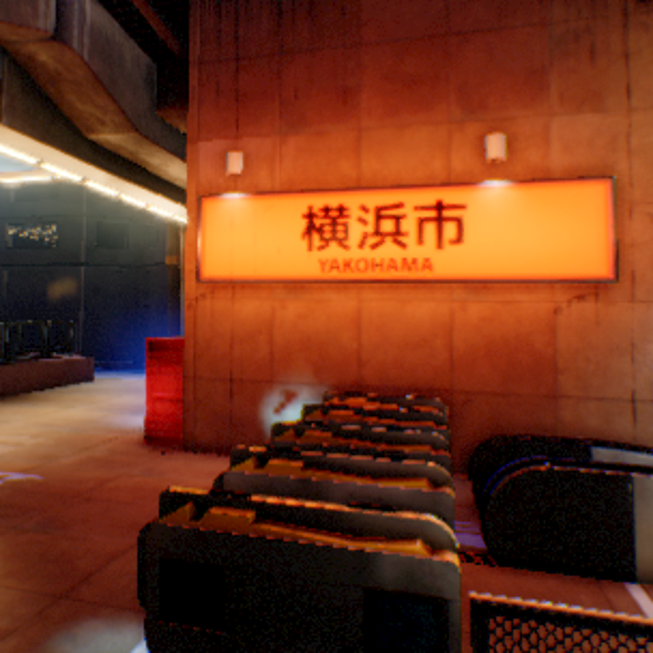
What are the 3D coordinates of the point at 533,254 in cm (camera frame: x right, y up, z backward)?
(314, 120, -1173)

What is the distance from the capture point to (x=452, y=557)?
175 inches

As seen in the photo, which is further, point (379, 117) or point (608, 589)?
point (379, 117)

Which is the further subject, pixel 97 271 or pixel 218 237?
pixel 97 271

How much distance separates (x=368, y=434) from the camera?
8.13 m

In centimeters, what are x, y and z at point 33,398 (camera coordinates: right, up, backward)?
(-854, -211, -1899)

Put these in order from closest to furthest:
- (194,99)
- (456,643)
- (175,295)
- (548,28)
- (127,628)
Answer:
(456,643), (127,628), (548,28), (194,99), (175,295)

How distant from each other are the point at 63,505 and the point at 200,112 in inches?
303

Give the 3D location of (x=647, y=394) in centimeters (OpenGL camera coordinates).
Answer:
(465, -93, -1173)

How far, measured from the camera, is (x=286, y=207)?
40.3 feet

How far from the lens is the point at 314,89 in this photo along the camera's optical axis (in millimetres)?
12373

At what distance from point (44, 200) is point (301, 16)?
3223 cm

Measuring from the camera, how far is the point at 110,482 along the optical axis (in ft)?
32.5

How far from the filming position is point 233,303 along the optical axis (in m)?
12.6

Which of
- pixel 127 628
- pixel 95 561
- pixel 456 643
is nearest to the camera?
pixel 456 643

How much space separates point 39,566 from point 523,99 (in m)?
10.1

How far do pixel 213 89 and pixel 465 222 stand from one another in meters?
5.21

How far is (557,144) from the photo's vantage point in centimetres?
1184

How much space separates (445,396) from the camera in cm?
1213

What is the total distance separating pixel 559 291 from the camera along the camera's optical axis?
1187 centimetres

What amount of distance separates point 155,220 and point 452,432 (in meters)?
31.0

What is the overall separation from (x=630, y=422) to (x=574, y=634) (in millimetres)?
6223

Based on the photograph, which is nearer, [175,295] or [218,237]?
[218,237]
